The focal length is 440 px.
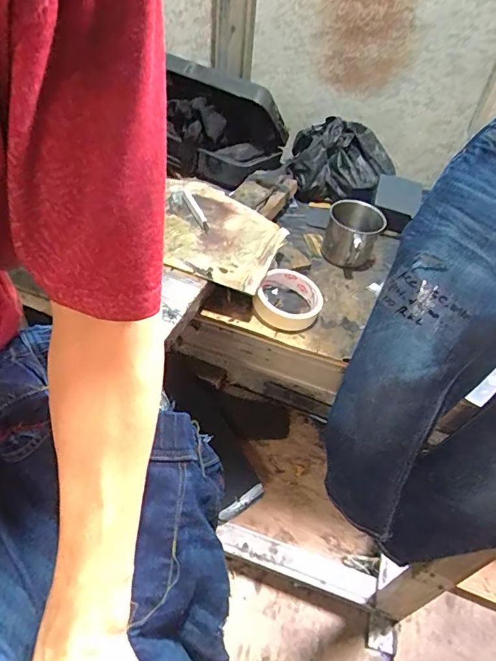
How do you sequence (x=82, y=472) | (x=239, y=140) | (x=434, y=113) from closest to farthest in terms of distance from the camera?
(x=82, y=472) → (x=239, y=140) → (x=434, y=113)

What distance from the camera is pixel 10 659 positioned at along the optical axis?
30.1 centimetres

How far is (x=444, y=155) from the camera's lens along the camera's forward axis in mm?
910

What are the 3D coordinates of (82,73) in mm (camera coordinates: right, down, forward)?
(-76, -118, 203)

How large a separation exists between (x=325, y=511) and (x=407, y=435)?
860 millimetres

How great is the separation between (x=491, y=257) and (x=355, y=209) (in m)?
0.31

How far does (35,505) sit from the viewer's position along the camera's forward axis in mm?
346

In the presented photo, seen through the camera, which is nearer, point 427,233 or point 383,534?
point 427,233

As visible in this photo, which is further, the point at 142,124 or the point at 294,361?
the point at 294,361

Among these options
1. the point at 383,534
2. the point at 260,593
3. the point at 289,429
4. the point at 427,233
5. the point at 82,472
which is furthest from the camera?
the point at 289,429

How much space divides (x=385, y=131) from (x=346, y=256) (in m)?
0.41

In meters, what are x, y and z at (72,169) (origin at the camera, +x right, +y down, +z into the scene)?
(-0.092, -0.084, 0.231)

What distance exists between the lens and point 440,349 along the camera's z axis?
435 millimetres

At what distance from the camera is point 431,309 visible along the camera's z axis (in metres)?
0.45

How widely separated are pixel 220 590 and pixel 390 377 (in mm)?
270

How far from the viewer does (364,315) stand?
62.2cm

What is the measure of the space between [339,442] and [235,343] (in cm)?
20.1

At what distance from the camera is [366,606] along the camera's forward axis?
3.600ft

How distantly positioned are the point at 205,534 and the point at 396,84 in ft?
2.91

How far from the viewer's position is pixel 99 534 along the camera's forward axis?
0.31 metres

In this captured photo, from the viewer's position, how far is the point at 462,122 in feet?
2.72

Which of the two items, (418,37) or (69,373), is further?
(418,37)

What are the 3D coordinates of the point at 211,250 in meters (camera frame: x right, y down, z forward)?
(-0.049, -0.107, 0.590)
